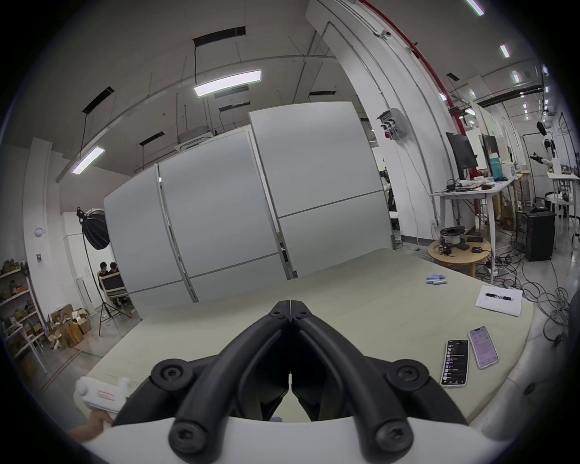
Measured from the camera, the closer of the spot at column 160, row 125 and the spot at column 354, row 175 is the spot at column 354, row 175.
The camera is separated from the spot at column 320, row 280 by 3.4 ft.
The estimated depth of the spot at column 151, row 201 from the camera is 4.4 ft.
